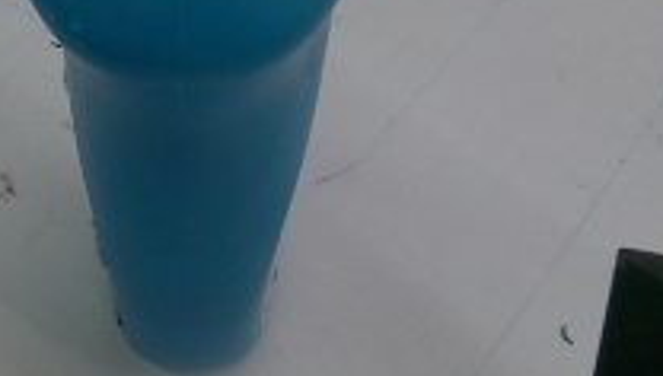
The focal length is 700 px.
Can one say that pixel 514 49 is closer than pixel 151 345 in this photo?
No

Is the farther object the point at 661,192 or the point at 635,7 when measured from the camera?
the point at 635,7

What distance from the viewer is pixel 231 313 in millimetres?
167

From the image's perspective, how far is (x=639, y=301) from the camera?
93 mm

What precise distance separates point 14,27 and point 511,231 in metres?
0.20

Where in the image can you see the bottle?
(196, 125)

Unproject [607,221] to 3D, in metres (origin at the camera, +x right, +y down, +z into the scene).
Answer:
(0.093, 0.012, 0.259)

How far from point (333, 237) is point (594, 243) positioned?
0.292 feet

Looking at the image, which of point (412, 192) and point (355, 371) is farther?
point (412, 192)

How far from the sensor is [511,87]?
284 millimetres

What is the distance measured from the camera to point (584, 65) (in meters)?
0.29

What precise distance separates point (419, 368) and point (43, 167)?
0.14m

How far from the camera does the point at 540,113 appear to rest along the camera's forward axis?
0.28 m

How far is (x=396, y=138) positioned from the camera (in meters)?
0.26

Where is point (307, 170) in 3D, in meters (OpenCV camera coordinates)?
(-0.010, -0.006, 0.251)

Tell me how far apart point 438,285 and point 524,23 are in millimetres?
125

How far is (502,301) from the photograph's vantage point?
23.7 centimetres

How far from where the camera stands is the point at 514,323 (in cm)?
23.4
